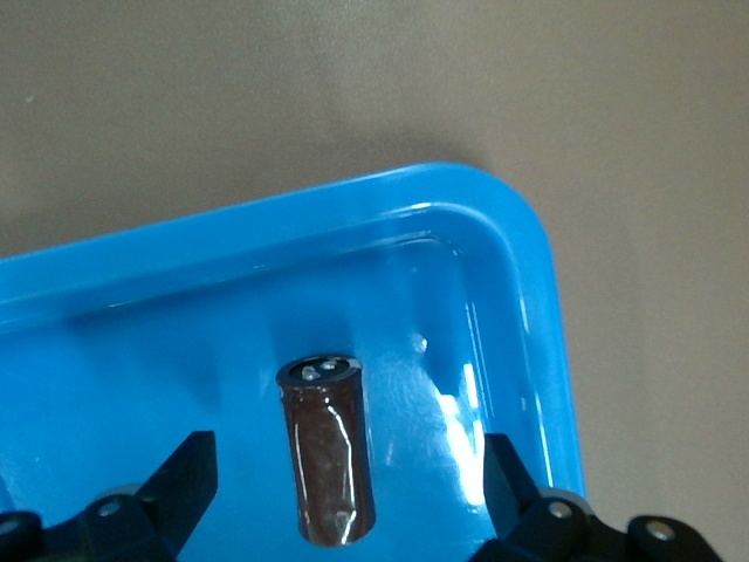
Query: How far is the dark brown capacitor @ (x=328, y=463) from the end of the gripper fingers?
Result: 15 millimeters
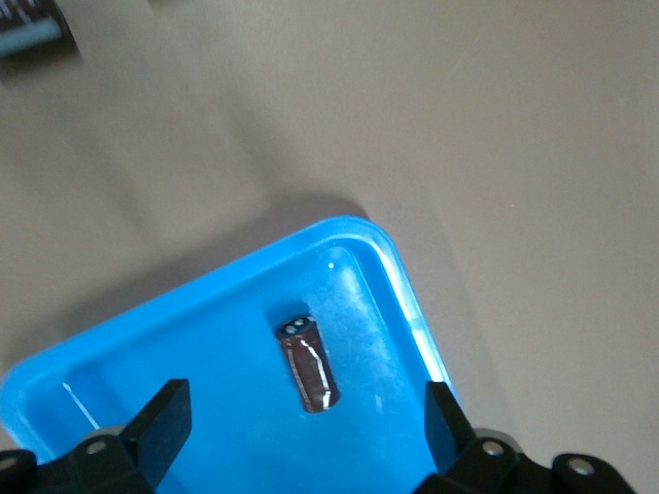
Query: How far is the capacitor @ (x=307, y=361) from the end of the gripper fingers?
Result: 97 millimeters
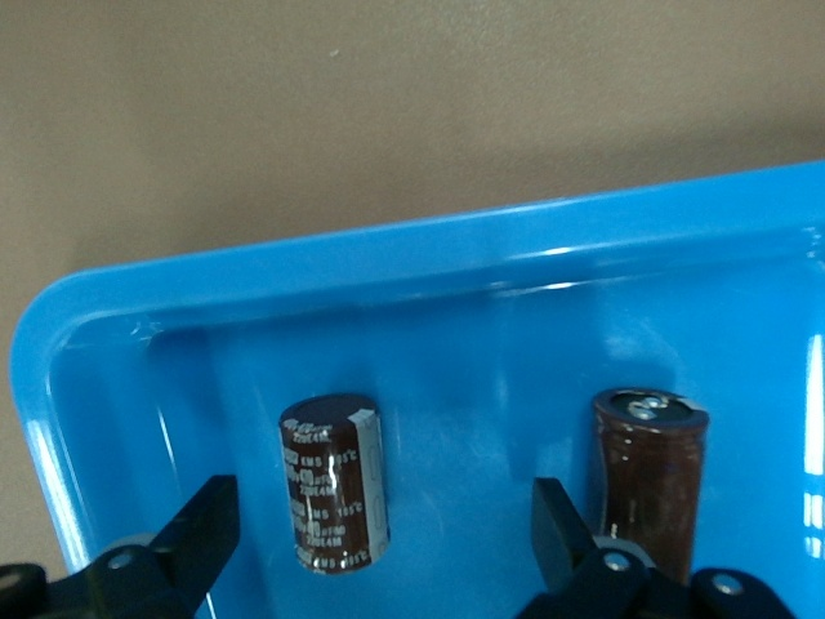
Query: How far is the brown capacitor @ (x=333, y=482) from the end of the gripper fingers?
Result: 29 millimeters
